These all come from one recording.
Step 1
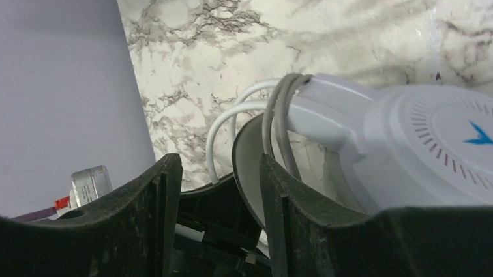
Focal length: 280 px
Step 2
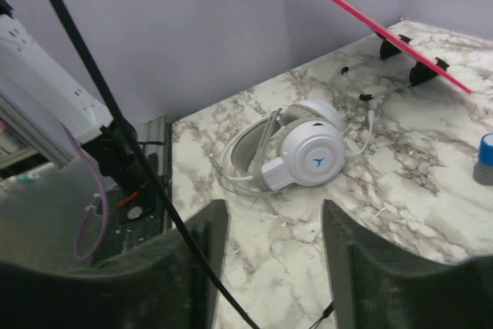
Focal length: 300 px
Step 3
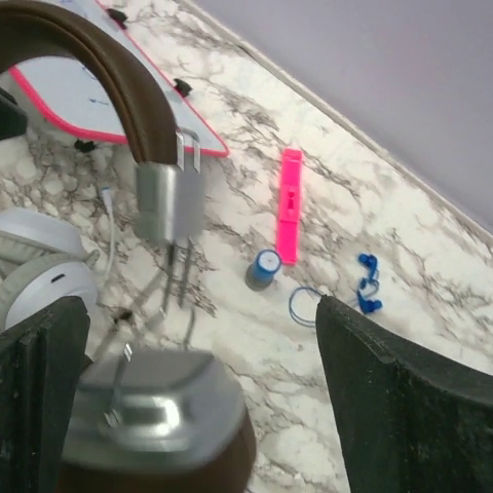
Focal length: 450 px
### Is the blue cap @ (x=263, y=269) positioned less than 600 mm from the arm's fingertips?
Yes.

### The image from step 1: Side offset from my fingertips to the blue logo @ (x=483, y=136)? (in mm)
119 mm right.

